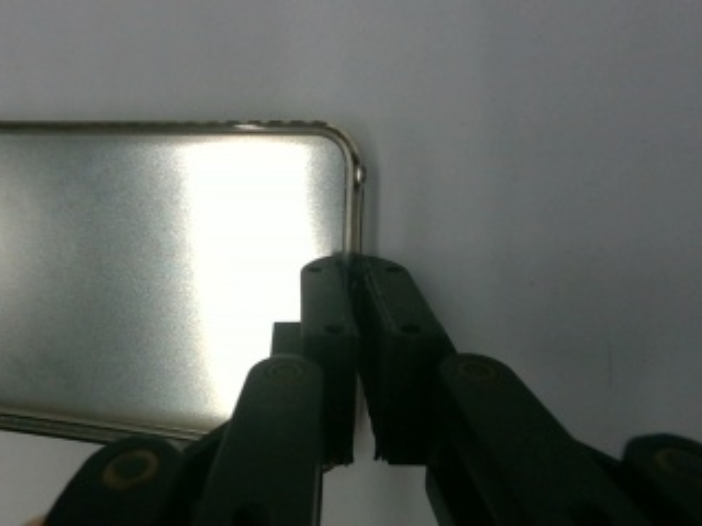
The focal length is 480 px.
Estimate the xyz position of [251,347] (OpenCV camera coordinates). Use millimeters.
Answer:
(-24, 20, 110)

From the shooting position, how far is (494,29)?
10.1 cm

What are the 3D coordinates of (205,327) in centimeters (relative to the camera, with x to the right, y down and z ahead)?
(-3.8, 1.7, 12.0)

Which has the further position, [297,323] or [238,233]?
[238,233]

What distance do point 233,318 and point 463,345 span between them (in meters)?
0.055

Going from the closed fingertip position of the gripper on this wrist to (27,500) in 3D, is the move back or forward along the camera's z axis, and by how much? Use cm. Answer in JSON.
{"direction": "forward", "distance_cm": 2.1}

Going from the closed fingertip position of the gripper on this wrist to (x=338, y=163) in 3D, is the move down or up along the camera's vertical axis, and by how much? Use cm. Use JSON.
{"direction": "up", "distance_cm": 3.0}

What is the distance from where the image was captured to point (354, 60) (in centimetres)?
10.6

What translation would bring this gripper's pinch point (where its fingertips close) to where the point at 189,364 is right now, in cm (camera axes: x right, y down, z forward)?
(-4.2, 1.9, 0.8)

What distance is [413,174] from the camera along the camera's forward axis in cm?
10.8

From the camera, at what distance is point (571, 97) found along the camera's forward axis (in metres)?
0.101

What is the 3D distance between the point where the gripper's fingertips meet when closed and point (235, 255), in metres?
0.030

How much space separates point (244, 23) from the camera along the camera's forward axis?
107mm

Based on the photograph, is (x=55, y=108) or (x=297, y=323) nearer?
(x=297, y=323)

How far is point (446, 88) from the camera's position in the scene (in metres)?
0.104

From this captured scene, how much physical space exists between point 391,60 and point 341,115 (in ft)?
0.052

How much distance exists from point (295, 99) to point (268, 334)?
0.177 feet

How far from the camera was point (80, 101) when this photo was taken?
0.115 meters

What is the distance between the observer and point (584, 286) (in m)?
0.106

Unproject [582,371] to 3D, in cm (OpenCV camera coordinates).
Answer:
(5.1, 2.4, 10.9)

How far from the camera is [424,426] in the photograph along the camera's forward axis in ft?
0.247

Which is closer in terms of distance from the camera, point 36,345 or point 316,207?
point 316,207

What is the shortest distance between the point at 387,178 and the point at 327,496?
0.266 ft

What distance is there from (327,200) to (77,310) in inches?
2.98

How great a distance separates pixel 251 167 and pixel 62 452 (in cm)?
10.0
